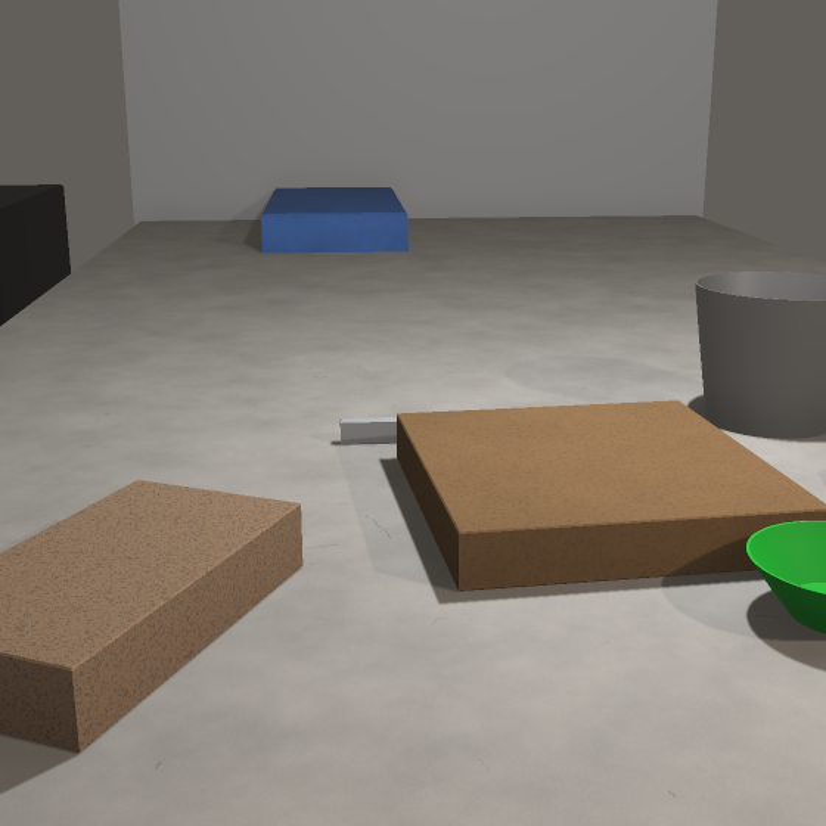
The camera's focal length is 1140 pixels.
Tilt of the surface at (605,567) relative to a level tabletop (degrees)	90
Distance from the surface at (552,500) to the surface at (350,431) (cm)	21.6
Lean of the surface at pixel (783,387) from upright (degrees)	8
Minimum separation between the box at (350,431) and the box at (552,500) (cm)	3.0
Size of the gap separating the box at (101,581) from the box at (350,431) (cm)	18.4
